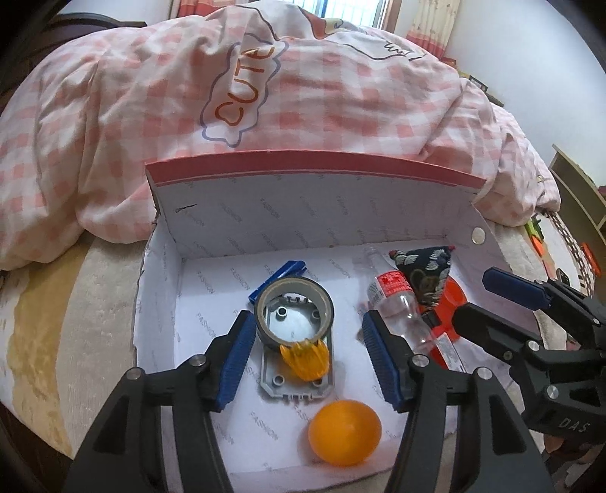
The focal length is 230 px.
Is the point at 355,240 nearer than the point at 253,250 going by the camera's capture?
No

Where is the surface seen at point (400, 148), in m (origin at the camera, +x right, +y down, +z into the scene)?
(0.087, -0.099, 0.190)

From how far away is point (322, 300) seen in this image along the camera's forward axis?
5.56 inches

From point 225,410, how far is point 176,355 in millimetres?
49

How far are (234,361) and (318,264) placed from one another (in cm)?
11.8

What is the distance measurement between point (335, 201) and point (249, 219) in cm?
6.2

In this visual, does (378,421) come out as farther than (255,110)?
No

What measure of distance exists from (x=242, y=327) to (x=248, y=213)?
0.265ft

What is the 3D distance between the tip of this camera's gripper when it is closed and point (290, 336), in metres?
0.02

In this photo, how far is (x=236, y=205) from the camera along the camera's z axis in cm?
14.5

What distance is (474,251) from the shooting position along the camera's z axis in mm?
196

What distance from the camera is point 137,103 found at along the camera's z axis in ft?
0.39

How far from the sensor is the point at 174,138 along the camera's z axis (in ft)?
0.52

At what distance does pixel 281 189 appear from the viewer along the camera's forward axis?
0.14m

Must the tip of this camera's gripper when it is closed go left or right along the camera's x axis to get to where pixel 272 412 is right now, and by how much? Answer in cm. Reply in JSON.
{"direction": "left", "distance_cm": 2.1}

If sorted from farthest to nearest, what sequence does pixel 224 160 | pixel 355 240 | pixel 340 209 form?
pixel 355 240 → pixel 340 209 → pixel 224 160

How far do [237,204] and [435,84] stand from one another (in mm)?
258

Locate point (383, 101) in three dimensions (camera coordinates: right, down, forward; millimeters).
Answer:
(73, -147, 180)

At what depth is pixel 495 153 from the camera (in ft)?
0.70

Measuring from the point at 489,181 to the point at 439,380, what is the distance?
0.28 m

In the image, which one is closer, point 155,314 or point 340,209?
point 155,314

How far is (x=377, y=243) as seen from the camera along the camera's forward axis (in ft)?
0.71

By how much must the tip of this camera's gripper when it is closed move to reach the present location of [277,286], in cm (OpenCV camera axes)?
(-1.8, -1.5, 1.1)

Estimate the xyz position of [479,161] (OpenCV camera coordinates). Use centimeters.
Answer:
(20.9, -11.3, 20.9)

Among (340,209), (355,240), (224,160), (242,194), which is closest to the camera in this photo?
(224,160)

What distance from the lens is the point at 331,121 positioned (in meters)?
0.18

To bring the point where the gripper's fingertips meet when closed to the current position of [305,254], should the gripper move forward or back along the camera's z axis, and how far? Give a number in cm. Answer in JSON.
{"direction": "forward", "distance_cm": 6.3}
